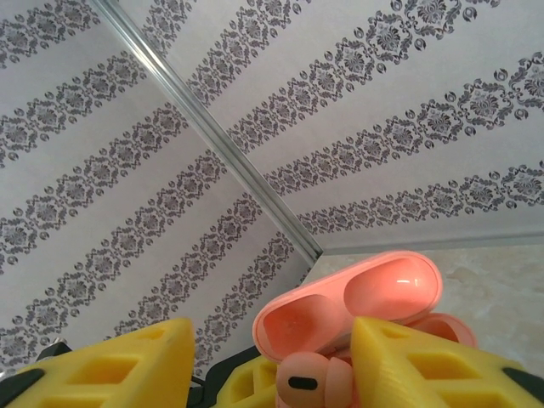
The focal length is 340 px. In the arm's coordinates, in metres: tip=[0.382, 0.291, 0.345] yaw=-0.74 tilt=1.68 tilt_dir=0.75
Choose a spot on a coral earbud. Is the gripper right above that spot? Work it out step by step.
Coral earbud: at (310, 380)
Where the gripper would land: (298, 359)
Offset right in the picture: about 0.000 m
Offset up in the picture: about -0.005 m
Picture right, in the arm's axes = (cos(yaw), sin(yaw)) = (cos(-0.74), sin(-0.74)) = (0.738, -0.674)
Picture up, in the arm's axes = (-sin(yaw), cos(yaw)) = (0.674, 0.738)
Move = offset right * picture right + offset up * picture up = 0.000 * (0.738, -0.674) + (-0.005) * (0.674, 0.738) = (-0.003, -0.004) m
New position = tip + move = (0.382, 0.291) + (-0.003, -0.004) = (0.379, 0.287) m
Length of the move = sqrt((-0.003)^2 + (-0.004)^2) = 0.005 m
Lined up (within 0.02 m)? 0.005 < 0.02, so yes
